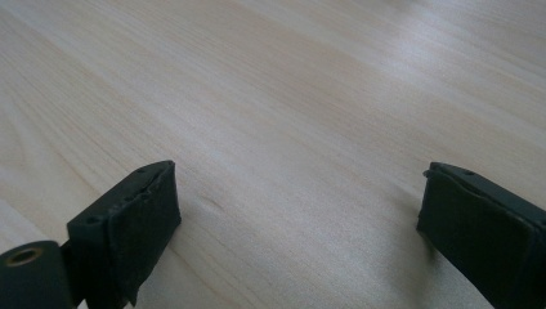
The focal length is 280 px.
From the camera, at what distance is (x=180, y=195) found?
105 mm

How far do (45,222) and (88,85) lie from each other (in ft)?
0.208

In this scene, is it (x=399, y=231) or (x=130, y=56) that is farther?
(x=130, y=56)

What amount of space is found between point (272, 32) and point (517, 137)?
0.396 ft

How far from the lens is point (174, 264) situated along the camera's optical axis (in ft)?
0.306

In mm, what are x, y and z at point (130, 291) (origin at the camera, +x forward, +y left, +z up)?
(63, 32, -31)

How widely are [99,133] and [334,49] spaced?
11.5cm

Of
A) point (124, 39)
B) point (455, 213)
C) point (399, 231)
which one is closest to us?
point (455, 213)

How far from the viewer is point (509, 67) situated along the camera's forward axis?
13.4 cm

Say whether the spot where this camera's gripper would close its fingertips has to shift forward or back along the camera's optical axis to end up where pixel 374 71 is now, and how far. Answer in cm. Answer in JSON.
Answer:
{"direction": "forward", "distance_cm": 2.1}

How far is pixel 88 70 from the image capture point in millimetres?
133

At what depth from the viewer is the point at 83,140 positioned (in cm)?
11.5

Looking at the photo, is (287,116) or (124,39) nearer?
(287,116)

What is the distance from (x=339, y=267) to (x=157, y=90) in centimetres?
10.6

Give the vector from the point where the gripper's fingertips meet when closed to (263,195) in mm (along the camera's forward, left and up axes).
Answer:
(-8, 12, -7)

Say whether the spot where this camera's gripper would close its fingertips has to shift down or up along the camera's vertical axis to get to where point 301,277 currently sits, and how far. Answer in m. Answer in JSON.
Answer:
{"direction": "down", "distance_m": 0.032}

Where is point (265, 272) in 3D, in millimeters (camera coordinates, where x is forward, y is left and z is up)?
(92, 2, -39)

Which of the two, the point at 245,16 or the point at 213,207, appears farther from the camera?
the point at 245,16

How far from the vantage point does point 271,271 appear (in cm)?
9.3

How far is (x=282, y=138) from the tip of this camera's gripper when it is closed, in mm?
16

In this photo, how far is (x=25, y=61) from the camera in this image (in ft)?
0.444

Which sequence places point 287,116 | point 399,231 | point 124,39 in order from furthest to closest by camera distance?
1. point 124,39
2. point 287,116
3. point 399,231

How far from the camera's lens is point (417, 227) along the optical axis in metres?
0.098

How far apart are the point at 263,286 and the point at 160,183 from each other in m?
0.047

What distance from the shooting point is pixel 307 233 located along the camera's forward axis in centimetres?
9.8

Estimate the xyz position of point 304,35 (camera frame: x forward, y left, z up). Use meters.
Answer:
(0.145, -0.017, 0.062)
